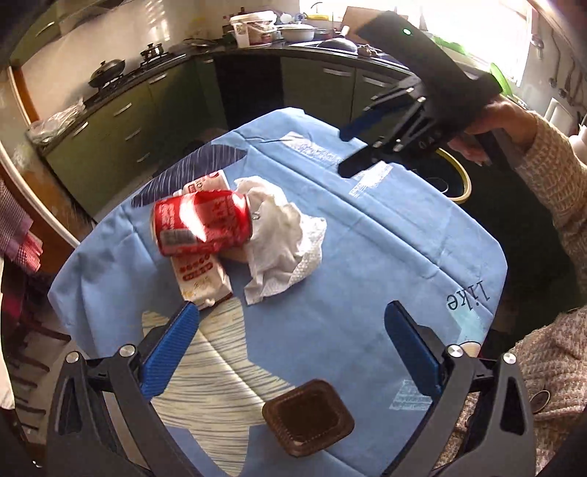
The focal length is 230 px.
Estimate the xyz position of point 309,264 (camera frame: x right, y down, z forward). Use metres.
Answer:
(0.021, 0.026, 0.257)

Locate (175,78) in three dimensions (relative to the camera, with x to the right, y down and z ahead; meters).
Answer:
(-0.848, -1.194, 1.169)

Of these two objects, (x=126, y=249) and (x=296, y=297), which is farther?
(x=126, y=249)

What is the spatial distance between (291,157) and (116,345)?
0.418 metres

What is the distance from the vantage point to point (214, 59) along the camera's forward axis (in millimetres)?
1053

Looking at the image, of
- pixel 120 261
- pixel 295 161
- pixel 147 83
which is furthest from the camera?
pixel 147 83

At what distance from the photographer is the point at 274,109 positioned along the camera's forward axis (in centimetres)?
113.0

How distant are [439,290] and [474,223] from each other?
0.551ft

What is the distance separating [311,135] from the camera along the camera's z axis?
0.419 metres

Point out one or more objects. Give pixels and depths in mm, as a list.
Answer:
- yellow-rimmed black bin [451,176]: 485 mm
- blue tablecloth [366,257]: 278 mm
- dented red can [203,224]: 226 mm
- small brown plastic tray [307,417]: 180 mm
- crumpled white tissue [282,242]: 267 mm

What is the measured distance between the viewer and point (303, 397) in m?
0.193

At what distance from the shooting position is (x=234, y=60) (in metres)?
0.980

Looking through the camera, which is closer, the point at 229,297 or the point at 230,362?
the point at 230,362

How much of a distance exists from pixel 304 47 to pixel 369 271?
1.060m

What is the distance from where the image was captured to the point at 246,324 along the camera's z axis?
0.241 metres

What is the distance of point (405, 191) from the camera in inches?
13.36

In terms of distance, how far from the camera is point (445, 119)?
0.123m

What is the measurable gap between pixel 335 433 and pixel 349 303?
0.148 metres
